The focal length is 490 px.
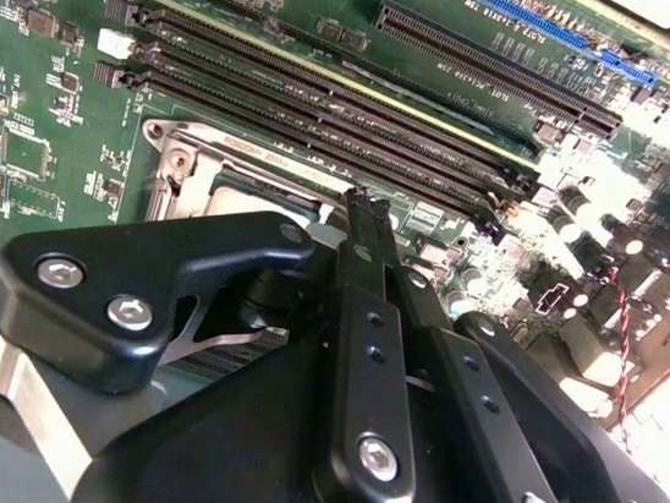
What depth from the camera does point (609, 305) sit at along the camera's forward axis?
0.20m

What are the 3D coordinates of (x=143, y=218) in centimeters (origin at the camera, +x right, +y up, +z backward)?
(-7.7, 1.3, -19.2)

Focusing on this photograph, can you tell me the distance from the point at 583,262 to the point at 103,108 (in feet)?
0.64

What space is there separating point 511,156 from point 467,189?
2.3 cm

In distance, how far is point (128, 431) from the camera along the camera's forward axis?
0.06 meters

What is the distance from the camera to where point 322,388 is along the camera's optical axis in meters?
0.08

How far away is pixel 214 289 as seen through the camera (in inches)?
3.87

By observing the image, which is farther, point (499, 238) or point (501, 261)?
point (501, 261)

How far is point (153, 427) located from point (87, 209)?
0.519 feet

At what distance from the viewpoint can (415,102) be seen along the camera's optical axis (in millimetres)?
166

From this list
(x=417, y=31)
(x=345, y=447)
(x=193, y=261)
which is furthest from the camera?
(x=417, y=31)

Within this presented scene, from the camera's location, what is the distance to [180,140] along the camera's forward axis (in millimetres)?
173

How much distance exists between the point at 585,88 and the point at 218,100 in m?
0.13

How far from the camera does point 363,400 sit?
0.235 ft

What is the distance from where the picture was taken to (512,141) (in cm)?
17.6

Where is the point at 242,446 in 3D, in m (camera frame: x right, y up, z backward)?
(-0.012, -0.026, -0.064)

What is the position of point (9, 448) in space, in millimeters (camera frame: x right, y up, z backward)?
(-127, -77, -183)

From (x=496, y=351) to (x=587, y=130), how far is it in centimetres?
9.9

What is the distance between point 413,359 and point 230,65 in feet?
0.38

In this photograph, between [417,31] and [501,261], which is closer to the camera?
[417,31]

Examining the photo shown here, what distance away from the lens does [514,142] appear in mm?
172

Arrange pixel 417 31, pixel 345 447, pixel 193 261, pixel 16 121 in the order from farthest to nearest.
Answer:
1. pixel 16 121
2. pixel 417 31
3. pixel 193 261
4. pixel 345 447

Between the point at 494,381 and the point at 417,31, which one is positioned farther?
the point at 417,31
